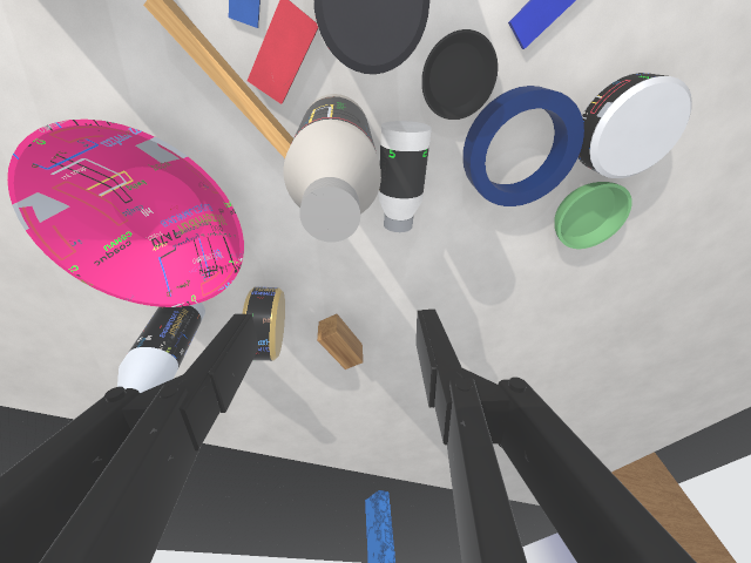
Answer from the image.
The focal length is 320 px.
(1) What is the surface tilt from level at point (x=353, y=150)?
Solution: 64°.
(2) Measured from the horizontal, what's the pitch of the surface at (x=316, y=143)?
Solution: 64°.
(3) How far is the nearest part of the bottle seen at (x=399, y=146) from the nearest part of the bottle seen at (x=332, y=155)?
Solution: 0.009 meters.
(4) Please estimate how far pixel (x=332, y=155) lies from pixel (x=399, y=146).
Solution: 0.115 meters.
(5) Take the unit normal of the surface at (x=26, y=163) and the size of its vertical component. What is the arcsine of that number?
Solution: 40°.
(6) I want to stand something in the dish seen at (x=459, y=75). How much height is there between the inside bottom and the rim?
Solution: 0.008 meters.
